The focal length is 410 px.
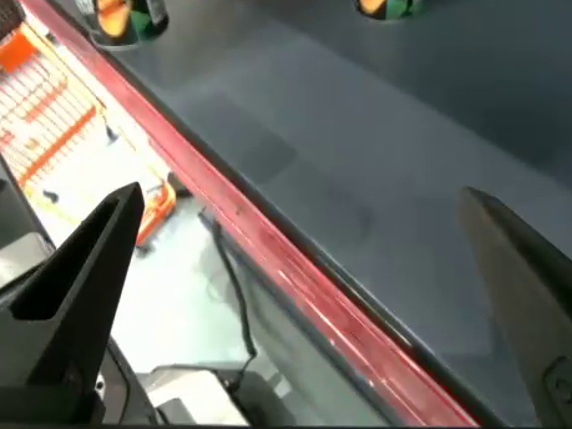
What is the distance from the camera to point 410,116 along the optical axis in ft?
1.014

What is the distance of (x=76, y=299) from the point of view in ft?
0.269

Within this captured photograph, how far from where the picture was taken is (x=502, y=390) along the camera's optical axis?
8.71 inches

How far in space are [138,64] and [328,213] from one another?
25.7 centimetres

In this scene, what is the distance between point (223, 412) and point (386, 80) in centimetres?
90.6

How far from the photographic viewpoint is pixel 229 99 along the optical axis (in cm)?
35.5

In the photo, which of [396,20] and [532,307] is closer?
[532,307]

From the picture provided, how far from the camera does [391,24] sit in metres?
0.352

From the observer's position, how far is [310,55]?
0.357 meters

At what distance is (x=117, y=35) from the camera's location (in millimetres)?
329

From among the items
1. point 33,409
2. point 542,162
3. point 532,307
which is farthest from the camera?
point 542,162

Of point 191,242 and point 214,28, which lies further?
point 191,242

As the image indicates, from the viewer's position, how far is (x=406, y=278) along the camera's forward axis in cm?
25.7

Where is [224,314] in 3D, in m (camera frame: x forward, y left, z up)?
(1.337, 0.203, -0.329)

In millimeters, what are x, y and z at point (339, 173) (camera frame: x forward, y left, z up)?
(300, -39, 30)

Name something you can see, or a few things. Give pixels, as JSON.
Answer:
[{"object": "orange wire grid", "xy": [28, 111]}]

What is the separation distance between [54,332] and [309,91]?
0.985ft
